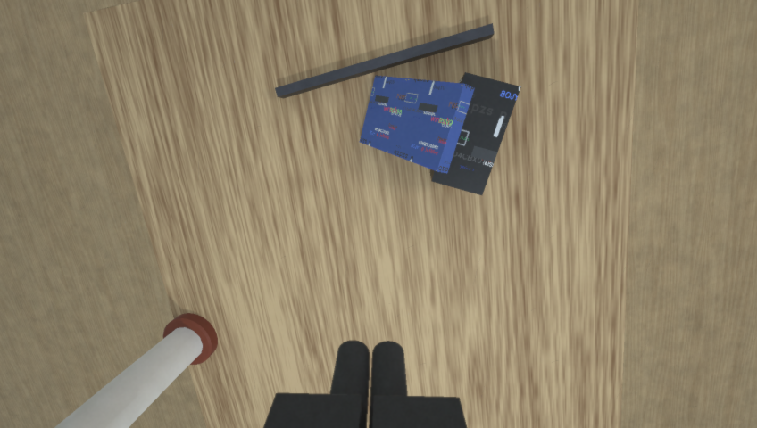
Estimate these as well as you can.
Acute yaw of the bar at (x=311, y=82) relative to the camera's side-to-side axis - 14°
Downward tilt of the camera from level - 74°
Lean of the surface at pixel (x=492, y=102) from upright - 90°
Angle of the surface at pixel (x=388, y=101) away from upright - 45°
